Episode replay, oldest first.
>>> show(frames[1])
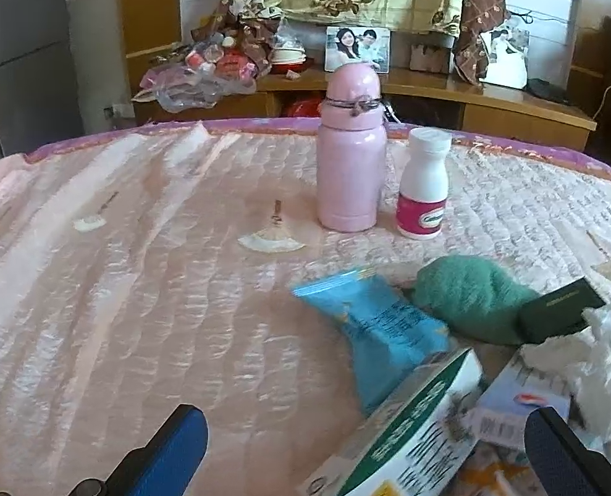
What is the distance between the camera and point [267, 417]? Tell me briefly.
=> Roughly 0.23 m.
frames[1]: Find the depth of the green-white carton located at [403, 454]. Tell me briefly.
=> Roughly 0.15 m from the viewpoint.
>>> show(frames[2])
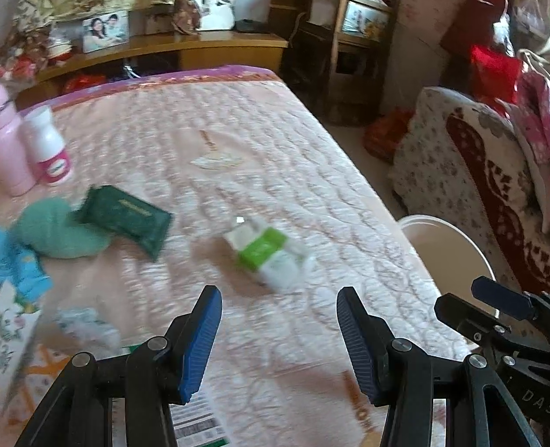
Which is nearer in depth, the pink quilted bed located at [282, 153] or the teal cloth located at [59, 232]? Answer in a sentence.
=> The teal cloth is nearer.
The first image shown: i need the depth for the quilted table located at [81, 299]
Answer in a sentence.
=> It's roughly 0.34 m from the lens.
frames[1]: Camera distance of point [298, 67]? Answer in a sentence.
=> It's about 1.44 m away.
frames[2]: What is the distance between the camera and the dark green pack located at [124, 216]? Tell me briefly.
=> 0.22 m.
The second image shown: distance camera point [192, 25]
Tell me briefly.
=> Maybe 1.14 m.
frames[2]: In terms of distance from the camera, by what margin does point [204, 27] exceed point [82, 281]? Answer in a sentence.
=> It's 1.02 m deeper.
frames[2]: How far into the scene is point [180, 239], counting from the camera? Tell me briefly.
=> 0.26 m from the camera.
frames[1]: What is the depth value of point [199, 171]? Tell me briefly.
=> 0.55 m from the camera.
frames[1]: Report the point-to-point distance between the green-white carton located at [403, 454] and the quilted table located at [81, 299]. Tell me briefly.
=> Roughly 0.33 m in a straight line.
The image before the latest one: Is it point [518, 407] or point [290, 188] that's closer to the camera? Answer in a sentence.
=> Point [518, 407] is nearer the lens.
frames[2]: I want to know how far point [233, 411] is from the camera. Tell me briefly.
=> Looks like 0.16 m.
